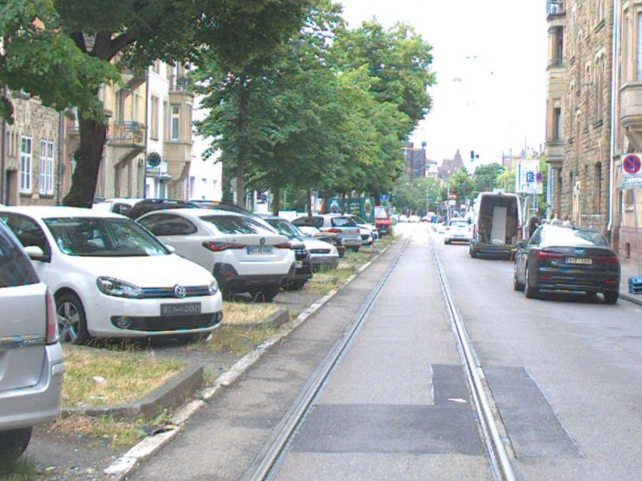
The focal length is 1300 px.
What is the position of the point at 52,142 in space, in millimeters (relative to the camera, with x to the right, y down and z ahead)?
(-10801, -3787, 53987)

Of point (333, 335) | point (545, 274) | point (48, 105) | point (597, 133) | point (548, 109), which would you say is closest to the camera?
point (48, 105)

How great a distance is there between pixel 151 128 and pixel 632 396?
6443 cm

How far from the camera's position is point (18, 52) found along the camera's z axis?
37.2 feet

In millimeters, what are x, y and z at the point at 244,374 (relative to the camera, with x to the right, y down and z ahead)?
(-700, 1181, 12237)

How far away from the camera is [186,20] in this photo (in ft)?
70.3

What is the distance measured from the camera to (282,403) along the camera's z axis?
1054 cm

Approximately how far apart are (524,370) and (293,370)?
2.31 metres

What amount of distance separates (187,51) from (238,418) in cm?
1288

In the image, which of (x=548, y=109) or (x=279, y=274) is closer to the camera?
(x=279, y=274)

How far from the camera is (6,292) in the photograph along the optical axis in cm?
697

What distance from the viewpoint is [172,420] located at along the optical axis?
9.26m

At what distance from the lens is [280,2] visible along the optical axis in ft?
61.3

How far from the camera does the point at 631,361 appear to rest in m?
14.0

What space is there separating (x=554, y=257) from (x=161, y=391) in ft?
53.9

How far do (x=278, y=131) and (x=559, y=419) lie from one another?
20298mm

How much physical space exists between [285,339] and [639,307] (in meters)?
10.2

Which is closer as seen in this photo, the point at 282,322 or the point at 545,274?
the point at 282,322

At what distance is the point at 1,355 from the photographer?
22.8ft

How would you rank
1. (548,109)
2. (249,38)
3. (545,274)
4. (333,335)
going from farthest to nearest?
(548,109) → (545,274) → (249,38) → (333,335)

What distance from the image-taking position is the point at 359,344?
50.5ft

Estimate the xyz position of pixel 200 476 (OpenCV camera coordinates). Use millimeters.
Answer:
(-679, 1284, 7589)
